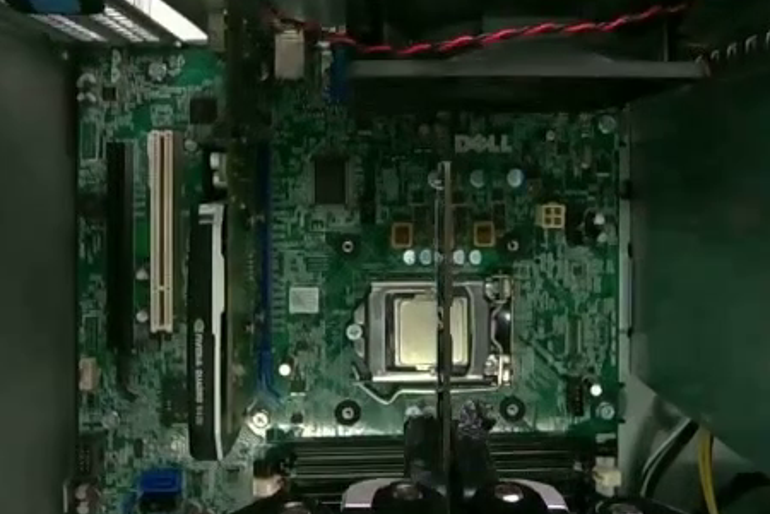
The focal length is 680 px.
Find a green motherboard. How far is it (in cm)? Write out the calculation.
Pixel: (319, 196)
Opposite edges: (80, 304), (617, 300)
Apparent size = sqrt((617 - 80)**2 + (304 - 300)**2) = 537 px
Real size ~ 24.3 cm
Distance from the camera = focal length * real size / apparent size = 680 * 24.3 / 537 = 30.8 cm
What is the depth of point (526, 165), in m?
0.311
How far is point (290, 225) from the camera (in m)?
0.305
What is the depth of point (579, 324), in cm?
31.2
